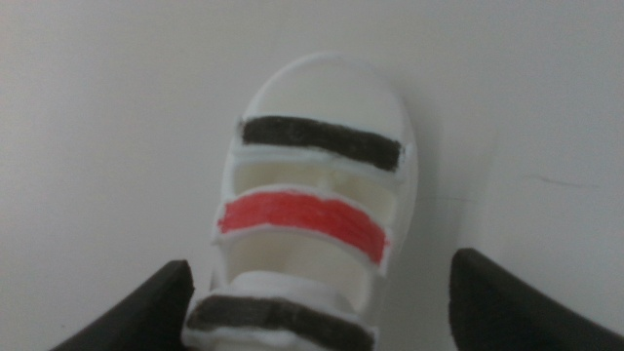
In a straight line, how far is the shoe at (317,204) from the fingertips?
Around 0.033 metres, I'd say.

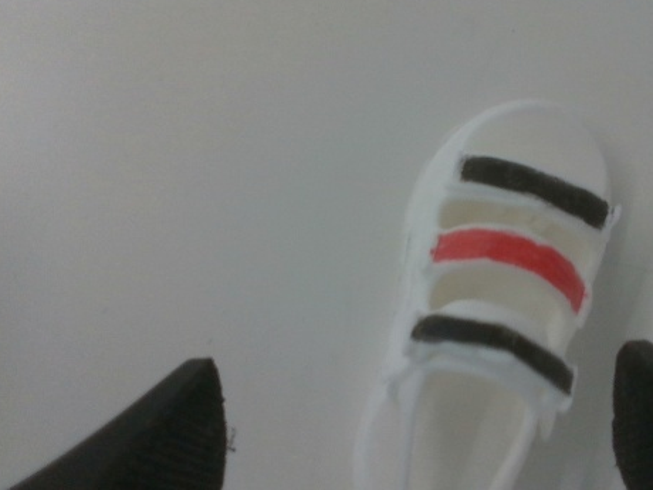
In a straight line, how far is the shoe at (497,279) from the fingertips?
Around 0.044 metres, I'd say.

